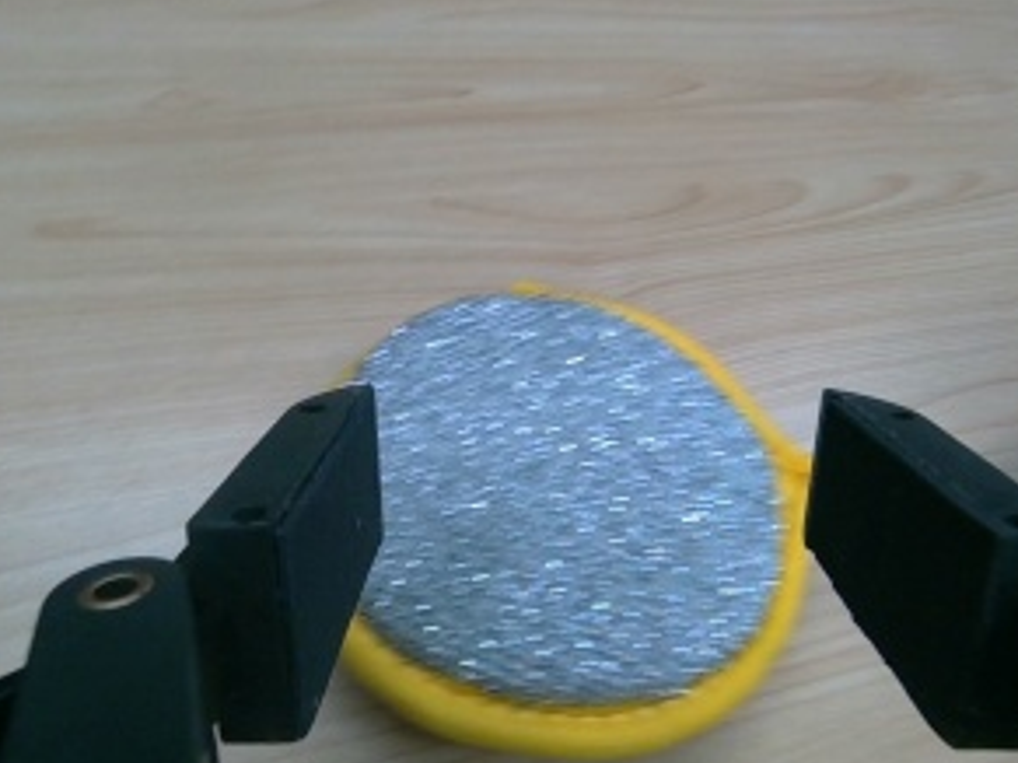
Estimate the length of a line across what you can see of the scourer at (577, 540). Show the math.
True size ~ 10.8 cm
Opposite edges: (570, 754), (587, 299)
Size in the image = sqrt((587 - 570)**2 + (754 - 299)**2) = 455 px
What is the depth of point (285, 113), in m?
0.265
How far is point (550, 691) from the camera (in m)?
0.148
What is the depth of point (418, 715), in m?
0.147
